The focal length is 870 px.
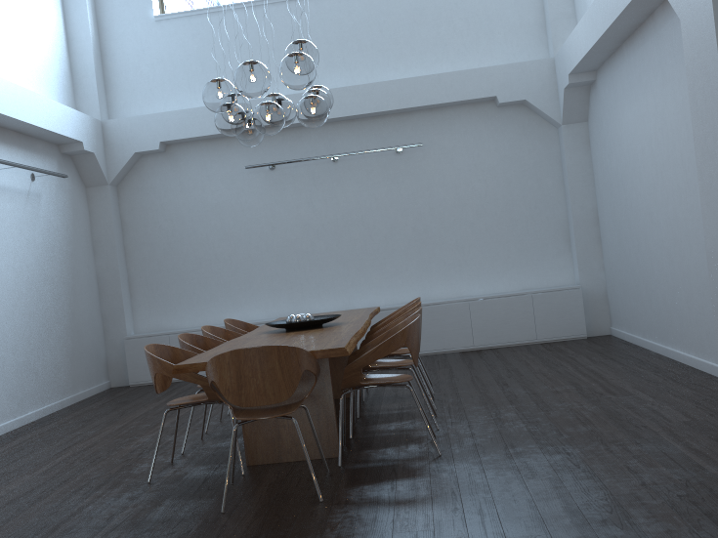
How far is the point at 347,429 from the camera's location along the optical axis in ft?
20.7

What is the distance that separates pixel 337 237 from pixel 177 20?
3455 mm

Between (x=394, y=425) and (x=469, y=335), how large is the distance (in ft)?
14.0

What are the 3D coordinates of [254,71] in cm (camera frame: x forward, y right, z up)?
(544, -66, 124)

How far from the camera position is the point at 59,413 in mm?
8923

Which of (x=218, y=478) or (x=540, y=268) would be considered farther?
(x=540, y=268)

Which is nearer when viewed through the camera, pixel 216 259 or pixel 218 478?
pixel 218 478

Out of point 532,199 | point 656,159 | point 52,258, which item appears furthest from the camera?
point 532,199

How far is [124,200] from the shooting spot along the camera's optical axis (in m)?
11.1

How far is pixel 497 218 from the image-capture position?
1079 cm

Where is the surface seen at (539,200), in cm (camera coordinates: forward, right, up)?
(1075, 221, 84)

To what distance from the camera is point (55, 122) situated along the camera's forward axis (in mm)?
9312

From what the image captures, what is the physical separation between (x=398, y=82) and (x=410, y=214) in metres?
1.61

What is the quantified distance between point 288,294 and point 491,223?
269cm

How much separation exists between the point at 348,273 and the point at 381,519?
6999mm

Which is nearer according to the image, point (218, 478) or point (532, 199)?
point (218, 478)

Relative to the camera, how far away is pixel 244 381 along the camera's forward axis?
4451mm

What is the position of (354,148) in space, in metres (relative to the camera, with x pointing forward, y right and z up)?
(10.88, -0.06, 1.50)

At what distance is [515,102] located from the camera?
10538 millimetres

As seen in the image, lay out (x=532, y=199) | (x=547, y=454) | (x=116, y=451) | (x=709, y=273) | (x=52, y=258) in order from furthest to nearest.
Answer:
(x=532, y=199)
(x=52, y=258)
(x=116, y=451)
(x=709, y=273)
(x=547, y=454)

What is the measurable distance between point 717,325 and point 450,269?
520 cm

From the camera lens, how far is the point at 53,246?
959 cm

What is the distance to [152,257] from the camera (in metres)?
11.1
